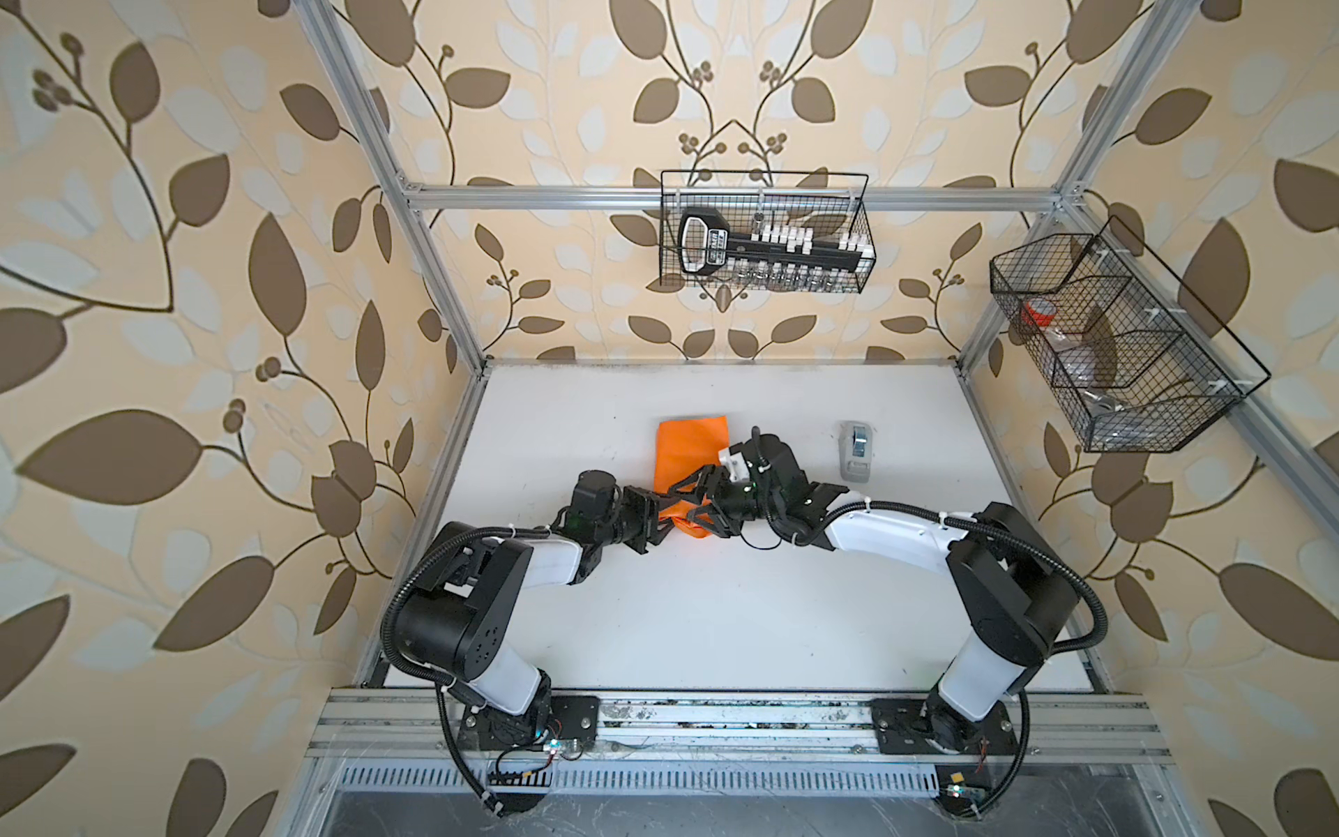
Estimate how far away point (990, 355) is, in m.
1.20
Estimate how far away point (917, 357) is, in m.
1.25
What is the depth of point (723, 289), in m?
1.10
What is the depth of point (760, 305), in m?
1.14
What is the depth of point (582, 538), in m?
0.75
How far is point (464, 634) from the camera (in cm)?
45.4
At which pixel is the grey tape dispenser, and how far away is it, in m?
(854, 437), 1.021 m
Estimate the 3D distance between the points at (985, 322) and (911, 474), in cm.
41.5
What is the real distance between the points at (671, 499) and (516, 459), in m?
0.40
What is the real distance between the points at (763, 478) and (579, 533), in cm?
28.2
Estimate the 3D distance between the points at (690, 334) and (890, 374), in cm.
48.2
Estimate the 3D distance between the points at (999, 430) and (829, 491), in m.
0.70
